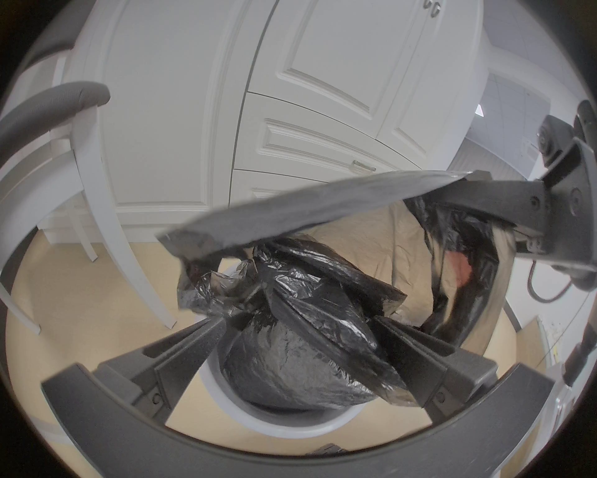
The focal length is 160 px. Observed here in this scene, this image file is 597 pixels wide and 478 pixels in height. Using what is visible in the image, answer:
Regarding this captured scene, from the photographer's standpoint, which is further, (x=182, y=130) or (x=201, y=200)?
(x=201, y=200)

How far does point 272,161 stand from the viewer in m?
0.39

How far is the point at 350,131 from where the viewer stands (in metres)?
0.39

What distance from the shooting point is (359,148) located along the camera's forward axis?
44.1cm

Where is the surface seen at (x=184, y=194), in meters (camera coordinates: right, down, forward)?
(-0.296, -0.118, 0.360)

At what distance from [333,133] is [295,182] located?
17.4cm

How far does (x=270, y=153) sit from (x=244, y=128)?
8.8cm

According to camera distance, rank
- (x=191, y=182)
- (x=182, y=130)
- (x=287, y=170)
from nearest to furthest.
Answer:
(x=182, y=130) → (x=191, y=182) → (x=287, y=170)

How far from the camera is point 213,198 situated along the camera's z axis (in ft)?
1.32

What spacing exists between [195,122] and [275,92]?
0.599 ft

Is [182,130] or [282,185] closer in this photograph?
[182,130]

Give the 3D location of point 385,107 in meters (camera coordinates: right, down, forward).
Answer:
(0.261, -0.392, 0.361)

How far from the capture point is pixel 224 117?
0.28m

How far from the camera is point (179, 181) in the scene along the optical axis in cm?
33.4

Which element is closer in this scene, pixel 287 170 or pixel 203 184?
pixel 203 184

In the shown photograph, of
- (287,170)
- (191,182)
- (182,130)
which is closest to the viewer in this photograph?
(182,130)

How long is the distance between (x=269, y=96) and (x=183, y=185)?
0.971 feet

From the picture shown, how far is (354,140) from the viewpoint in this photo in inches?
16.39

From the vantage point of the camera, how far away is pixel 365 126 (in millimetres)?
392

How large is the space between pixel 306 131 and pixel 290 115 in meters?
0.06

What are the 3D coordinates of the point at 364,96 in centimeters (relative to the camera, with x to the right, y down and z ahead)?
(17.8, -38.2, 32.6)

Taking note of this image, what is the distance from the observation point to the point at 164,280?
357 mm

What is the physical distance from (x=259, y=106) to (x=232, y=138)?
93mm
